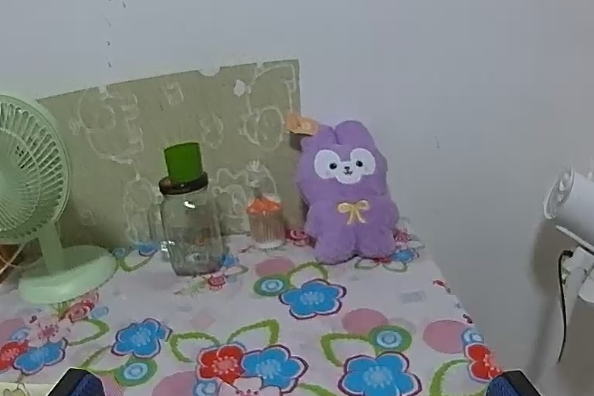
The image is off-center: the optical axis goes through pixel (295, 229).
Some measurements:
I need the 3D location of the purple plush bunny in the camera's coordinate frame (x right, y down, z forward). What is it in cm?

(7.2, -10.3, 68.7)

